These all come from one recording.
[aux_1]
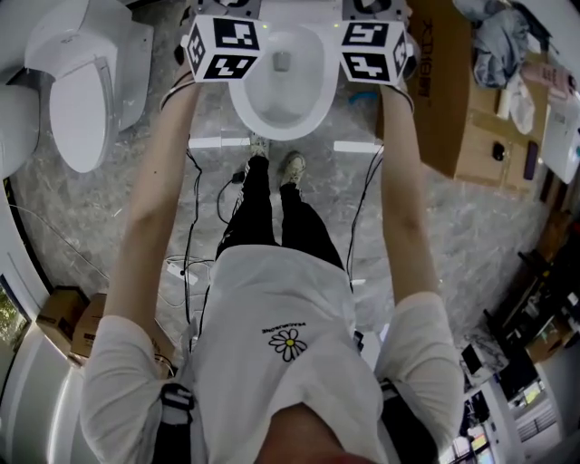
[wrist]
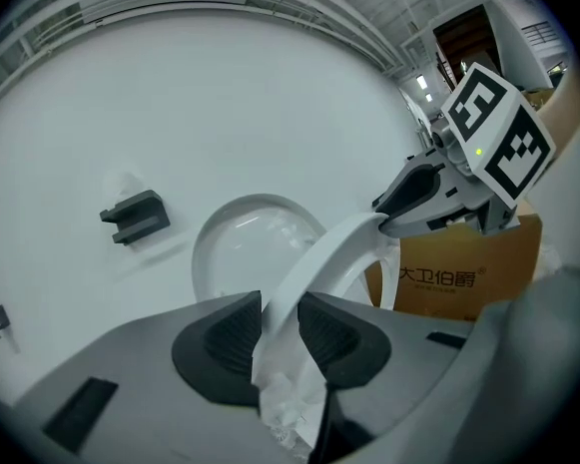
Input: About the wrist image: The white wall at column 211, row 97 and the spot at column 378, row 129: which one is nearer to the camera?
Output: the white wall at column 211, row 97
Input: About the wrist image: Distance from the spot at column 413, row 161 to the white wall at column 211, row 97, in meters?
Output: 0.738 metres
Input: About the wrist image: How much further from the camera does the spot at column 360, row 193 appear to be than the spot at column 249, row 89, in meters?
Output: 0.331 metres
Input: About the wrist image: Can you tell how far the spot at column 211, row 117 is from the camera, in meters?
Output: 0.449 metres
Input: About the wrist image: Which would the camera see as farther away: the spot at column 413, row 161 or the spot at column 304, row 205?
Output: the spot at column 304, row 205
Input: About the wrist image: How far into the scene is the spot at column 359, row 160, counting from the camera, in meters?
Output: 0.882 metres
